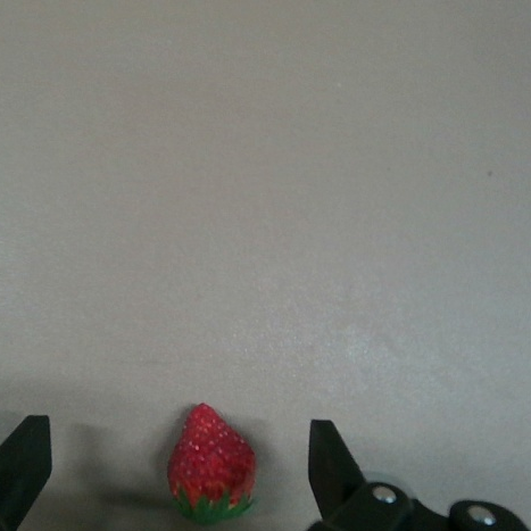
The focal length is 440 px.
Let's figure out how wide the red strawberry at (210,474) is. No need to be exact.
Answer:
About 30 mm.
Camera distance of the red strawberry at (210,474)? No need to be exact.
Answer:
About 150 mm.
